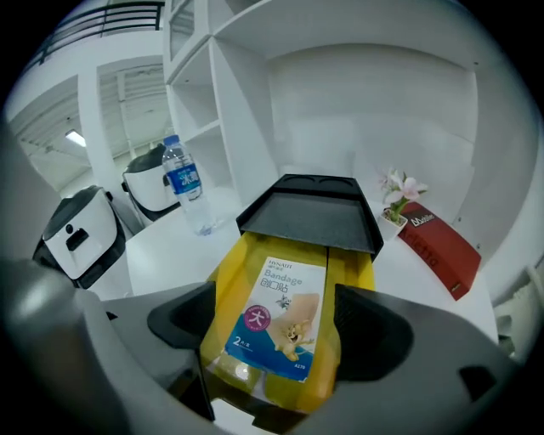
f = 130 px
The yellow container at pixel <352, 272> and the bandage package at pixel <275, 314>: which one is nearer to the camera?
=> bandage package
Could you figure out which of point <373, 302> and point <318, 211> is farther away?
=> point <318, 211>
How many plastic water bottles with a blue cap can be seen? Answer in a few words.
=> One bottle
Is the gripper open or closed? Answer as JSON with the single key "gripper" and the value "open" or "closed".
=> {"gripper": "open"}
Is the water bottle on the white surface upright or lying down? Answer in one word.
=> Upright
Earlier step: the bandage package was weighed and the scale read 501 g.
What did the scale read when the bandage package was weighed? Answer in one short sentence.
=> The scale read 501 g.
Is point <334, 134> set back farther from the camera than point <246, 228>? Answer yes or no.
=> yes
Give the depth of point <328, 285> relative to the camera. (Unit: cm)
=> 16.0
